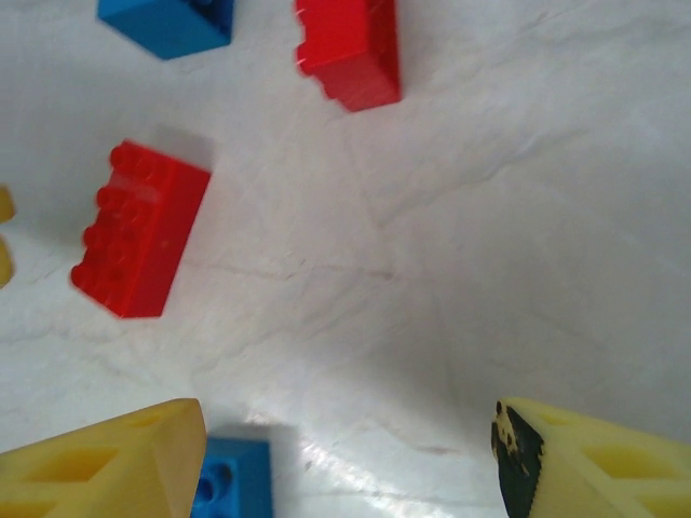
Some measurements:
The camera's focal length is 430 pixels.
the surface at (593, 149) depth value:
11.4cm
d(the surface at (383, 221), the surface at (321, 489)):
9.0cm
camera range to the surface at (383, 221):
13.7cm
